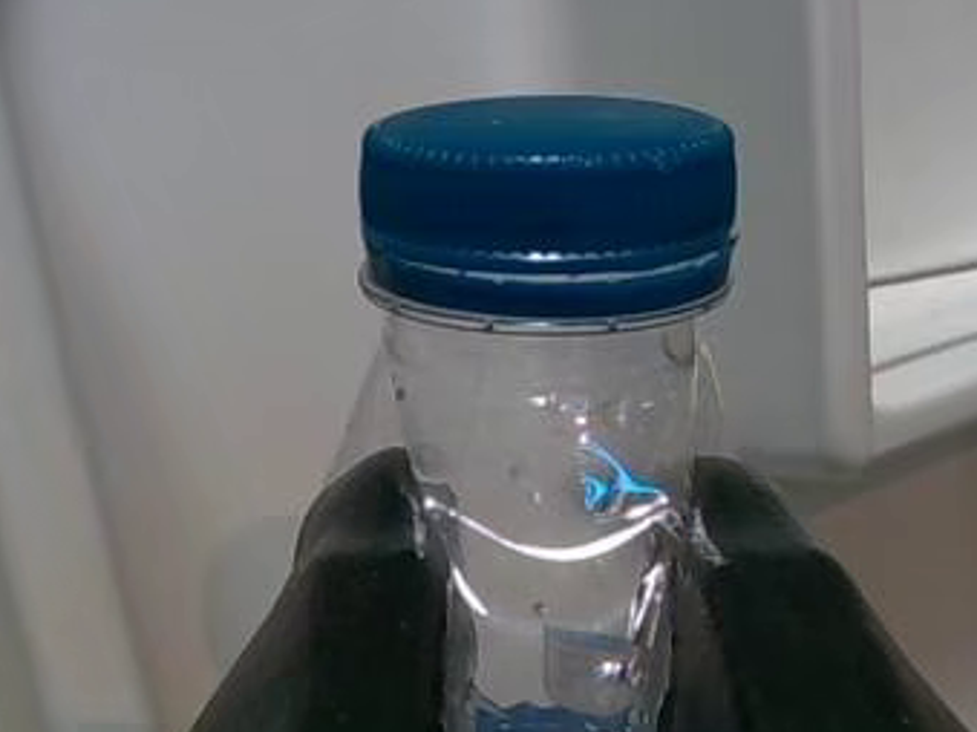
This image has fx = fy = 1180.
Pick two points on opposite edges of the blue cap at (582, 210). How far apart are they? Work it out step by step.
Real span ≈ 2.7 cm
Edge pixels: (361, 210), (736, 210)
Span in the image = 736 − 361 = 375 px
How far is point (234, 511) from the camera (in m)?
0.203
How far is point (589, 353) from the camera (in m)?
0.081
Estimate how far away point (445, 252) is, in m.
0.079
